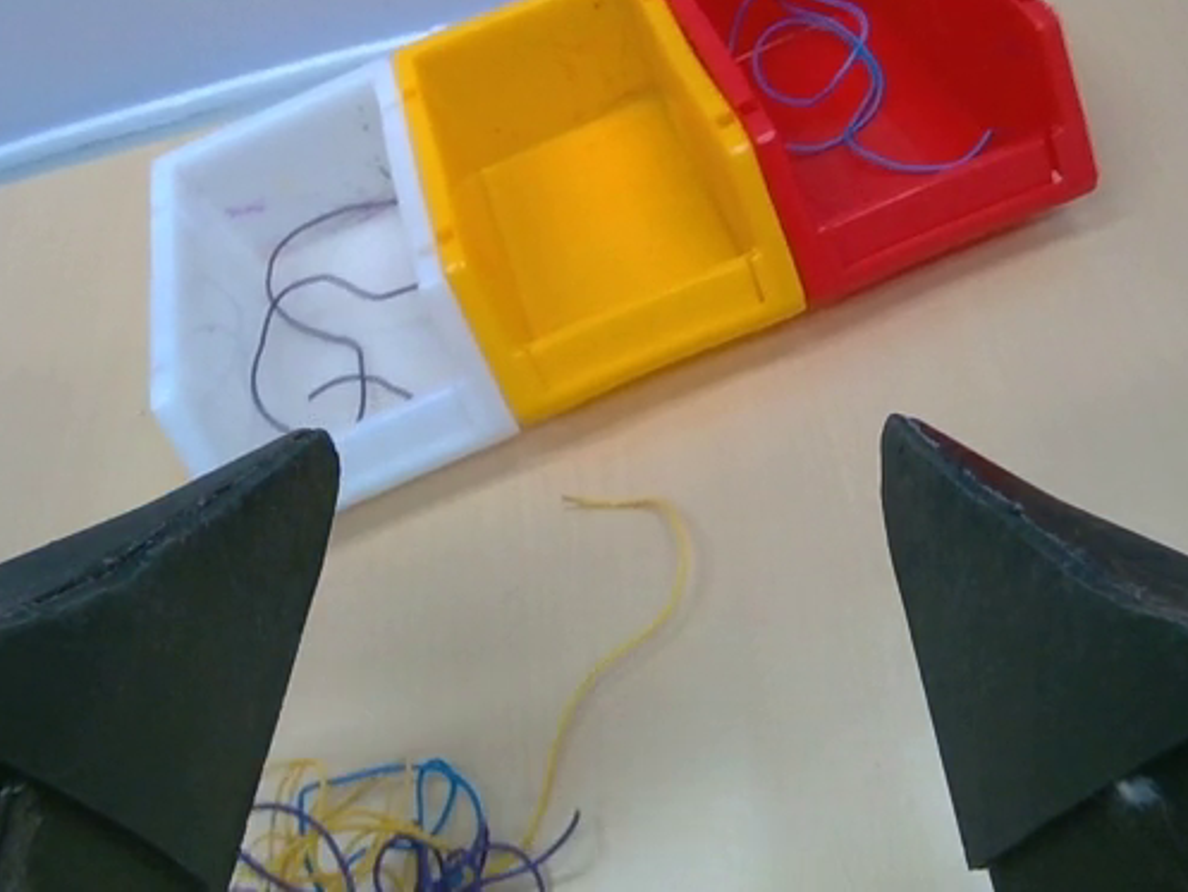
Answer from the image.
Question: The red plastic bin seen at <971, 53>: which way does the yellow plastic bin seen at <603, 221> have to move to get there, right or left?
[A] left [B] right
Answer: B

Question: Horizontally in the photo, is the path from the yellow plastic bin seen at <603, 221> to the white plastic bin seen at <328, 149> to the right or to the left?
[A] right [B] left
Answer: B

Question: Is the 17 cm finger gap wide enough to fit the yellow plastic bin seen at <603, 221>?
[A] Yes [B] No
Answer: A

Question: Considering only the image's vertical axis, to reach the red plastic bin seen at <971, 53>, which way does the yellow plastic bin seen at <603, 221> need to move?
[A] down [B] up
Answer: B

